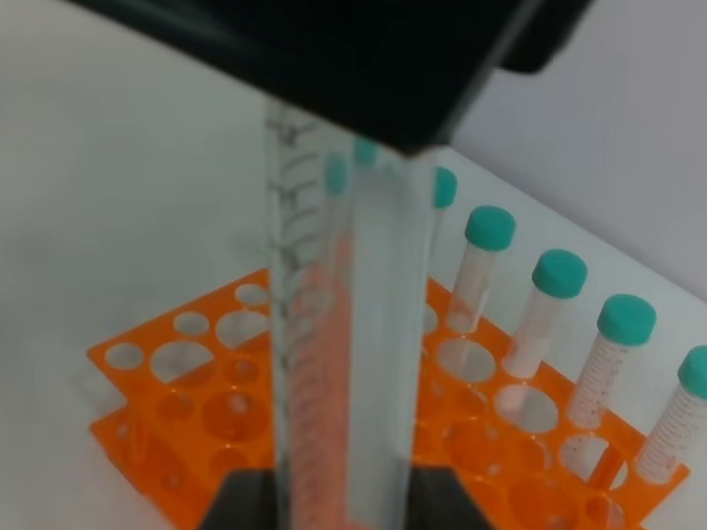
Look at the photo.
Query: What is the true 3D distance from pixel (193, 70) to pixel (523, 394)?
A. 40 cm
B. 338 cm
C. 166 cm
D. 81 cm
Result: A
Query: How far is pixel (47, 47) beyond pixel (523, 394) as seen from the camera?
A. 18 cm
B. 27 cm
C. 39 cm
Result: B
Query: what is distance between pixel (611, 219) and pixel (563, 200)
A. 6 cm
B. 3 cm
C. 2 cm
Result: B
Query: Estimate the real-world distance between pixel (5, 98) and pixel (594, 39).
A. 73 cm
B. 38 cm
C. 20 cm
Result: B
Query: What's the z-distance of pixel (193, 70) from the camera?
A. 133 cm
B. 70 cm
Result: B
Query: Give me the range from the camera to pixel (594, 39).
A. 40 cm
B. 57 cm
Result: B
